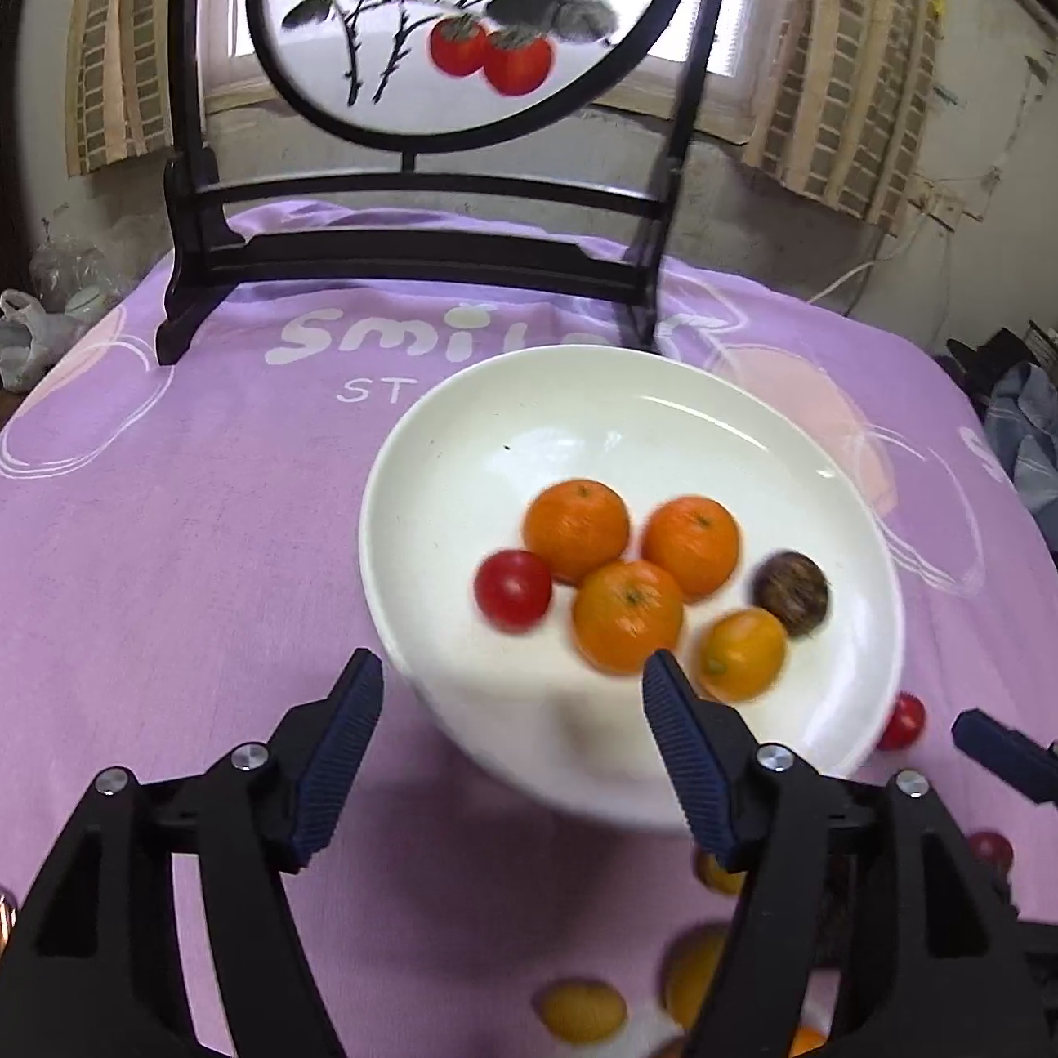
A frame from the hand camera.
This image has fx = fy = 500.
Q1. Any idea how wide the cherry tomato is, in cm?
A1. 2.9 cm.

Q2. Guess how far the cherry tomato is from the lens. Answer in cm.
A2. 17.9 cm.

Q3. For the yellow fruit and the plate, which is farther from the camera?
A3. The plate.

